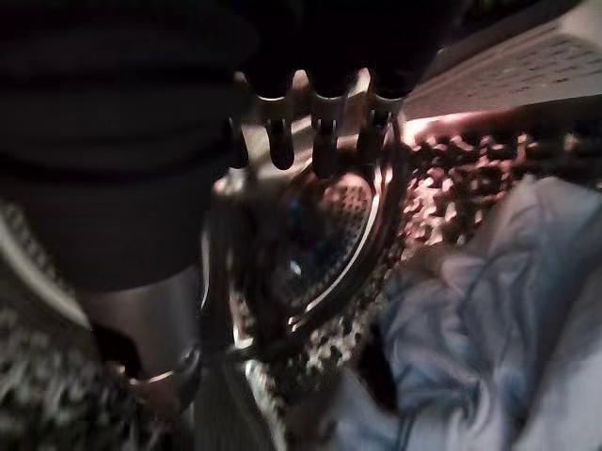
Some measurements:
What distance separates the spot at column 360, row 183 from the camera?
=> Approx. 451 millimeters
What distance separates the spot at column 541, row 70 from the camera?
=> Approx. 266 millimeters
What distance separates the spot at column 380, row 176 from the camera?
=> Approx. 430 millimeters
